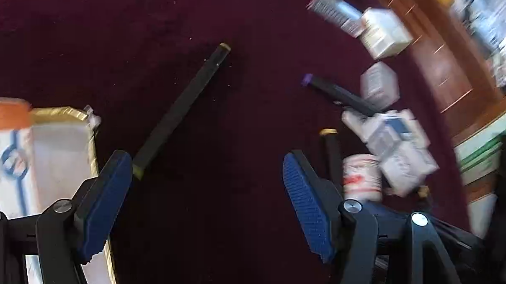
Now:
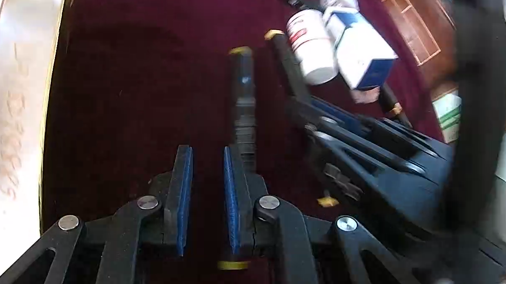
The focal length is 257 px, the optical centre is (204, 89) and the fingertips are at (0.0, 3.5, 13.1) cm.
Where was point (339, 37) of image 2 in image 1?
[389, 148]
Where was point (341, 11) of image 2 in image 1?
[385, 117]
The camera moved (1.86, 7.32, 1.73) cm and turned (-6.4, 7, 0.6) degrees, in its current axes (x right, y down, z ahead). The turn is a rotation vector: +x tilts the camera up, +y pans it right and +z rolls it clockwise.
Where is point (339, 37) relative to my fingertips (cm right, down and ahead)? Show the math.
In image 1: (389, 148)
Lens distortion: too large to triangulate
Depth by eye ≈ 19.6 cm
Right of the camera ≈ 11.6 cm
Down from the camera ≈ -4.5 cm
From the fingertips = (right, down, depth) − fingertips = (11.6, -4.5, 19.6) − (0.0, 3.5, 13.1) = (11.6, -8.0, 6.5) cm
Would closing now pinch that exact spot? no
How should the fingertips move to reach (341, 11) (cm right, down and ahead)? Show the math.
In image 1: (385, 117)
Lens distortion: too large to triangulate
Depth by eye ≈ 20.7 cm
Right of the camera ≈ 12.7 cm
Down from the camera ≈ -7.2 cm
From the fingertips = (right, down, depth) − fingertips = (12.7, -7.2, 20.7) − (0.0, 3.5, 13.1) = (12.7, -10.7, 7.6) cm
Would closing now pinch that exact spot? no
